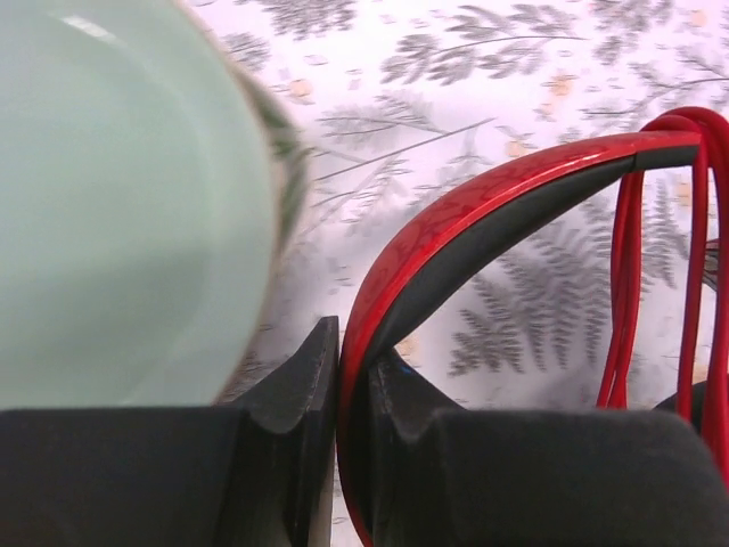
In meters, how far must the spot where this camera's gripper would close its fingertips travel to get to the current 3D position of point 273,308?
0.058

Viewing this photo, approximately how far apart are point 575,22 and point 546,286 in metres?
0.136

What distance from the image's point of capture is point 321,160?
0.198m

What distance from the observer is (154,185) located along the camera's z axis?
0.163 metres

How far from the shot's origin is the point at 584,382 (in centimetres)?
23.5

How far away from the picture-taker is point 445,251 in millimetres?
98

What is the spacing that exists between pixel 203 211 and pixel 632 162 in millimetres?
149

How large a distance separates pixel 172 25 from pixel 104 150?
52mm

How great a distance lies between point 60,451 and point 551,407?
0.788 ft

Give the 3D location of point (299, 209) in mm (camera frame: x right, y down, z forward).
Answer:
(-25, -30, 196)

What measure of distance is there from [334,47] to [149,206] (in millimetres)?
107

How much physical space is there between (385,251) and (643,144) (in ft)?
0.203

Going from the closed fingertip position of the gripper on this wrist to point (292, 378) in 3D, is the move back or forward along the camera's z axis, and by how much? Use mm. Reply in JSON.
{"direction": "back", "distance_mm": 55}

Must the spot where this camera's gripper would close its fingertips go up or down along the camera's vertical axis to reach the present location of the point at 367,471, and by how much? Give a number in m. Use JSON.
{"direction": "down", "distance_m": 0.031}

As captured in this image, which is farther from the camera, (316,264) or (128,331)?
(316,264)

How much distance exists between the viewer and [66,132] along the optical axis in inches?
6.26

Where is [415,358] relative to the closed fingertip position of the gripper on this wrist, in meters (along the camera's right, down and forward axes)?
(0.030, 0.020, 0.062)

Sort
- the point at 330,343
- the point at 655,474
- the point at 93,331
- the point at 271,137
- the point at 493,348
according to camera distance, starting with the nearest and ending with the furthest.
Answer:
the point at 655,474
the point at 330,343
the point at 93,331
the point at 271,137
the point at 493,348

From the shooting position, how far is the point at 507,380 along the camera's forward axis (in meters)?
0.224

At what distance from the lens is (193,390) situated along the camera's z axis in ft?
0.618

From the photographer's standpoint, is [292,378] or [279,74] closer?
[292,378]

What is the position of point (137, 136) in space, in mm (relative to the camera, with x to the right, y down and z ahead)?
(-79, -51, 161)

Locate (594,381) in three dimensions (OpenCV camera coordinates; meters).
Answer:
(0.127, 0.055, 0.236)

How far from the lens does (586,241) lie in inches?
9.12

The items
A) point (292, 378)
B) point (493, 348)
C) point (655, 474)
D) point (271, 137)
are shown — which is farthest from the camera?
point (493, 348)

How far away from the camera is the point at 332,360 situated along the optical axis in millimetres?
108

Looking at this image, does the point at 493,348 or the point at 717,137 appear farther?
the point at 493,348
